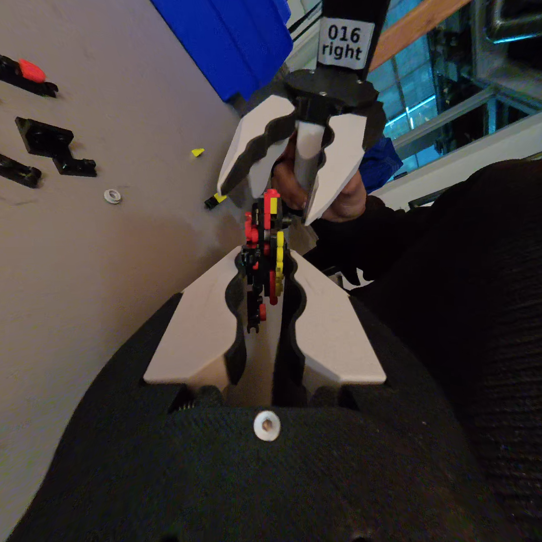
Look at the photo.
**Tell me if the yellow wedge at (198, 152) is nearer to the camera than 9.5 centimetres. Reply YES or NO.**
NO

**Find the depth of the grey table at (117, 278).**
11.9 centimetres

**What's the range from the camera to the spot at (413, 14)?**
180.2 centimetres

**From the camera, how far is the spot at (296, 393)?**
18.5 centimetres

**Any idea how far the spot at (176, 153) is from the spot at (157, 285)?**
11.8 centimetres

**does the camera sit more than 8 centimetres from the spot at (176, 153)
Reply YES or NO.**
YES

